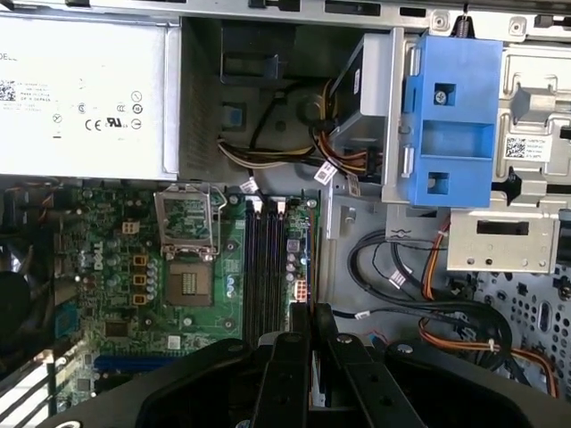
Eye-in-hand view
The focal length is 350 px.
<question>Verify: width of the blue drive bracket seen at (452, 94) > 20 mm? Answer yes or no.</question>
<answer>Yes</answer>
<question>Along its longest axis, how long is the blue drive bracket seen at (452, 94)? Measure in millimeters. Leave out the unit.</question>
<answer>81</answer>
<question>Say the depth of the motherboard. Measure in millimeters. Leave out the unit.</question>
<answer>326</answer>
<question>Tell me the distance between the motherboard seen at (167, 265) and the blue drive bracket seen at (452, 94). Measure in millimeters. Leave out the unit.</question>
<answer>267</answer>
